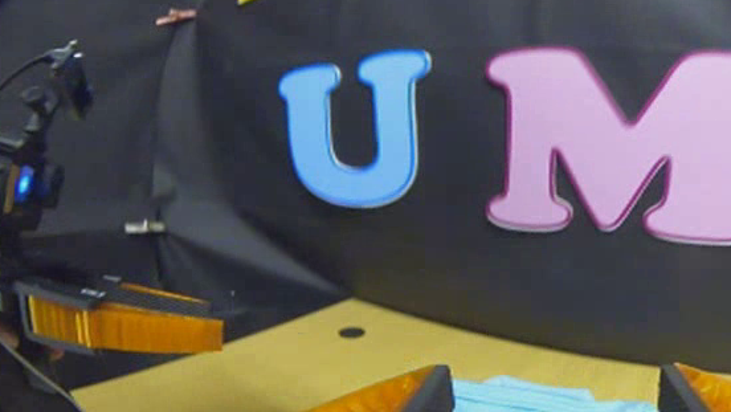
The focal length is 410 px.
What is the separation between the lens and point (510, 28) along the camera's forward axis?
43.8 centimetres

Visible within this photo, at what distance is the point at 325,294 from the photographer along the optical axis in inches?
33.15

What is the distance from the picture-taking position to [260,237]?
82.3 centimetres

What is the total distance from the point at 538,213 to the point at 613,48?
0.268 metres

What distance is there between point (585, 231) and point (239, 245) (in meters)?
0.688

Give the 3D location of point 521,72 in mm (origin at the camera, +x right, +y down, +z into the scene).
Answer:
(177, -191, 444)

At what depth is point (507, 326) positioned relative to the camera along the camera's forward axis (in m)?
0.625

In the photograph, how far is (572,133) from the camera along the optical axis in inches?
16.85

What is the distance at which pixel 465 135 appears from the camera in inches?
21.01

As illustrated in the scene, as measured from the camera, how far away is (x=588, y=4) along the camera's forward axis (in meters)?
0.362

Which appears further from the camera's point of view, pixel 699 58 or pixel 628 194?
pixel 628 194

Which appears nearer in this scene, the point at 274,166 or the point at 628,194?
the point at 628,194

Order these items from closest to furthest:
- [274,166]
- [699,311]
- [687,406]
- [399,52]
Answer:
1. [687,406]
2. [699,311]
3. [399,52]
4. [274,166]

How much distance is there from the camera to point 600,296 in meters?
0.486

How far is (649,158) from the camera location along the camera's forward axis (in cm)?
37.3

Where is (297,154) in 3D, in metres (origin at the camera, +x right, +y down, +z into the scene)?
(-0.142, -0.109, 0.761)

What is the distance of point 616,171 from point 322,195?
0.527m

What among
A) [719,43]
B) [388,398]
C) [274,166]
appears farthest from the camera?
[274,166]

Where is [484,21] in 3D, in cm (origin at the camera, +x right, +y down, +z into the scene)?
(12.8, -27.6, 46.1)

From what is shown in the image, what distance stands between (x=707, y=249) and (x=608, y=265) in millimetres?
141

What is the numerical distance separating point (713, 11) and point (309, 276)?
2.793 feet

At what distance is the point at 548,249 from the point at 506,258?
7.2cm

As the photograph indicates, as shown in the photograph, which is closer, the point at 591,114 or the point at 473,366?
the point at 591,114
